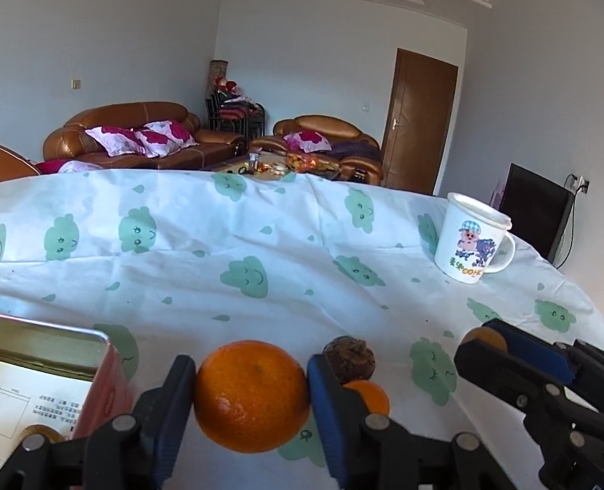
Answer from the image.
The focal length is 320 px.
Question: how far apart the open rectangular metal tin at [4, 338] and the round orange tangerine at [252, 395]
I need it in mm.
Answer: approx. 179mm

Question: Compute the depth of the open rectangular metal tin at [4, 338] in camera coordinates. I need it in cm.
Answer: approx. 12.7cm

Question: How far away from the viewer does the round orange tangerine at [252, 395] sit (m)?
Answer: approx. 0.093m

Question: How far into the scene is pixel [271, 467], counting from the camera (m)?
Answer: approx. 0.131m

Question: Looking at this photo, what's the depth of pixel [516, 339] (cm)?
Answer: approx. 12.5cm

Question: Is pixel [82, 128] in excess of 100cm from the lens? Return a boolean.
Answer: true

